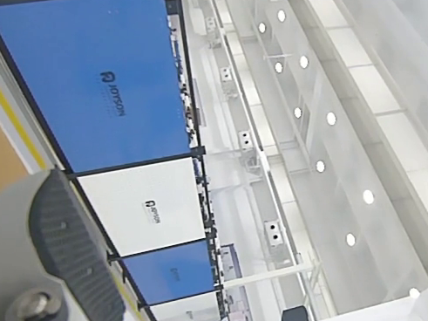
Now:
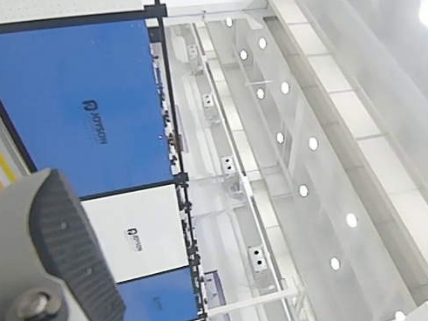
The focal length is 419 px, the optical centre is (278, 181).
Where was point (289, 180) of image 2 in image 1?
[306, 156]
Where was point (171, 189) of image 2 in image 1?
[188, 163]
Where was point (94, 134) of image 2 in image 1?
[112, 107]
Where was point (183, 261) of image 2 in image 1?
[200, 233]
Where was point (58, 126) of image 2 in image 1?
[76, 99]
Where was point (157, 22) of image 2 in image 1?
out of view
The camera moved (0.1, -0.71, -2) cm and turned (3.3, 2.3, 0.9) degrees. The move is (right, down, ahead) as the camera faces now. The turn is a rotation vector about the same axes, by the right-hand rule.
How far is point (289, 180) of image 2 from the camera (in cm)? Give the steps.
Same point in image 1: (306, 156)
Lens distortion: small
With the camera's turn undone = (306, 156) rotated by (-3.3, -2.3, -0.9) degrees = (289, 180)
Shift in x = 289 − 289 = 0 px, too small to triangulate
Estimated depth ≈ 893.8 cm
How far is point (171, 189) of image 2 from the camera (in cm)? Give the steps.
Same point in image 1: (188, 163)
Lens distortion: small
With the camera's turn undone = (188, 163) rotated by (-3.3, -2.3, -0.9) degrees = (170, 189)
Shift in x = 170 − 171 = -1 px, too small to triangulate
Estimated depth ≈ 349.4 cm
